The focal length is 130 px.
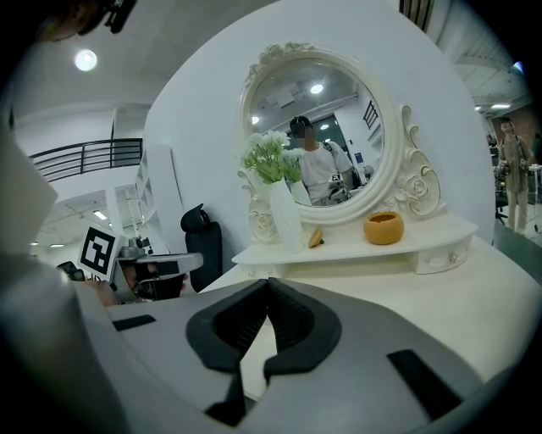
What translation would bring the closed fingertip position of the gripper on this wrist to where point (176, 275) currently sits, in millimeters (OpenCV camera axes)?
(-121, 30, 36)

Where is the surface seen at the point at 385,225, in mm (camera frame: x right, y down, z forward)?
(249, 24, 221)

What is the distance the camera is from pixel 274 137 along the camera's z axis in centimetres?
31.6

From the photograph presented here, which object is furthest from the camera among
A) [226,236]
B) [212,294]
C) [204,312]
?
[226,236]

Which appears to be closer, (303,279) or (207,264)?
(303,279)

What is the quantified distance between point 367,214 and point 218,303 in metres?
0.392

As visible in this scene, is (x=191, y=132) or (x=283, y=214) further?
(x=191, y=132)

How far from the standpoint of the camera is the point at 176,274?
14.2cm

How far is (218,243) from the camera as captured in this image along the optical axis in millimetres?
671

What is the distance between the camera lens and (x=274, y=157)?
335 millimetres

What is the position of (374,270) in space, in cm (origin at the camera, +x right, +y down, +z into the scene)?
(28.1, 15.2, 27.2)

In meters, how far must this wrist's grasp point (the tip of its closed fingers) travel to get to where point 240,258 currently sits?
0.368

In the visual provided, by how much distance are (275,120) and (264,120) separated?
4.6 centimetres

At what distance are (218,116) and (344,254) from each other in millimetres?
909

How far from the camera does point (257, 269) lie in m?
0.403

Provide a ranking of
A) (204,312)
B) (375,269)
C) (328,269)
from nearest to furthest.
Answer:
1. (204,312)
2. (375,269)
3. (328,269)

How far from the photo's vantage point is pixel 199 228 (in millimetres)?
770

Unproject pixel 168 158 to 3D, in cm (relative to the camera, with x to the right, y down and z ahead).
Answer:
(-103.5, -56.4, 103.1)

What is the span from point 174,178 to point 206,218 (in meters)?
0.655

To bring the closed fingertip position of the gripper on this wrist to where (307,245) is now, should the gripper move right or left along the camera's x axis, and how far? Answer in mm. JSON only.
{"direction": "right", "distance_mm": 121}

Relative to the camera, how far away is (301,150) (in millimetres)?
430

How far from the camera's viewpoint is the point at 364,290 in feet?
0.762

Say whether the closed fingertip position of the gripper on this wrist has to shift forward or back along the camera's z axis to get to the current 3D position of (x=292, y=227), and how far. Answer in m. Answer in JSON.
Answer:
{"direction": "forward", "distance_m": 0.240}

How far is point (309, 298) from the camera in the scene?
7.2 centimetres

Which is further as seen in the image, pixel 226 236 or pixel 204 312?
pixel 226 236

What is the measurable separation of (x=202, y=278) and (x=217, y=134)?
0.916 meters

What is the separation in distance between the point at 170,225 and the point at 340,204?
4.090 ft
